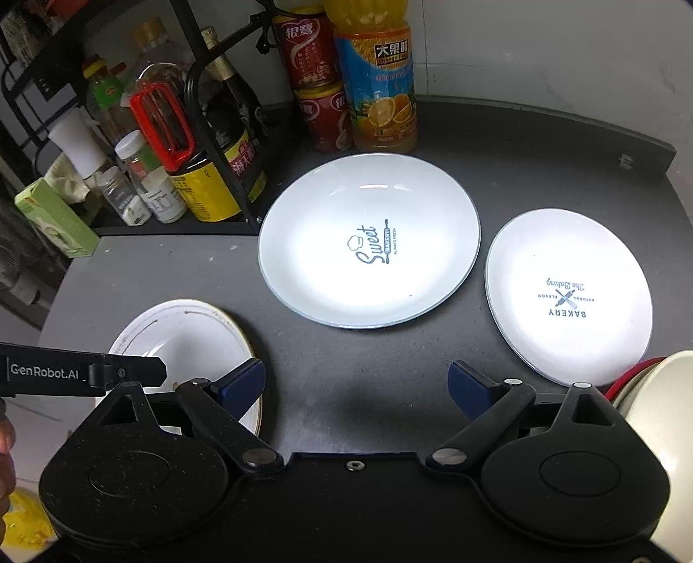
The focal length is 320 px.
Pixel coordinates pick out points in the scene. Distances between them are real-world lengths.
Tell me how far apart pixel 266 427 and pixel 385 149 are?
316 mm

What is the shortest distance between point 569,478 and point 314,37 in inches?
14.99

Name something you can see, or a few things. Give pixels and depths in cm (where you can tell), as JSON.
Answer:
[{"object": "black rack", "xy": [209, 144], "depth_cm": 22.7}, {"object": "orange juice bottle", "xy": [377, 82], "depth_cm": 27.2}, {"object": "cream bowl", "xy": [654, 399]}, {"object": "green box", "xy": [56, 217]}]

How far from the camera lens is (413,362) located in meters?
0.245

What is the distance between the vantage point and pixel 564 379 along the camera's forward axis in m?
0.200

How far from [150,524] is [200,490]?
12 millimetres

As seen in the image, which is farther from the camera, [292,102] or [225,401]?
[292,102]

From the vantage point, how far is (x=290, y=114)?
0.348 metres

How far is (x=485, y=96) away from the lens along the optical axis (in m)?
0.338

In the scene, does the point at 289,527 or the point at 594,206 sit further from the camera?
the point at 594,206

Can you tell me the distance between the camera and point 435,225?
290mm

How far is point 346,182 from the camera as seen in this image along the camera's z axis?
32.6cm

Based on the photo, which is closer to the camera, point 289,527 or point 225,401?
point 289,527

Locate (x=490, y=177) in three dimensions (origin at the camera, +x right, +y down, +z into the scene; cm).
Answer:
(15.4, -12.6, 33.1)

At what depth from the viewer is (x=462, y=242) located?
26.2 centimetres

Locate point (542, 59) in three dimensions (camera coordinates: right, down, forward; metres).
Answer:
(0.224, -0.275, 0.266)

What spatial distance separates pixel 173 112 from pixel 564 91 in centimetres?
45.1

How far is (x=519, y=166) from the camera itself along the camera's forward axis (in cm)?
33.5
